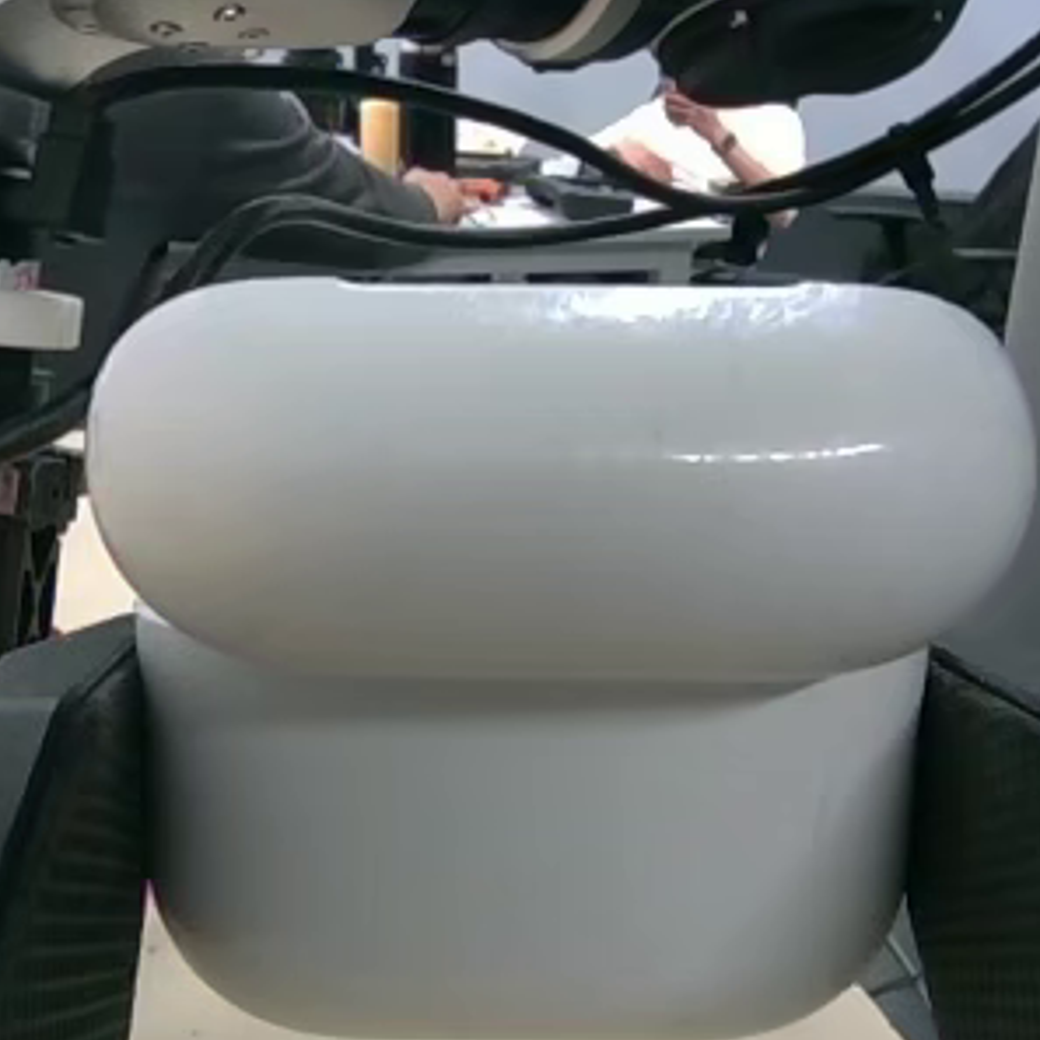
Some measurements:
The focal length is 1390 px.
gripper opening for the case = 48 mm
the case depth value = 80 mm
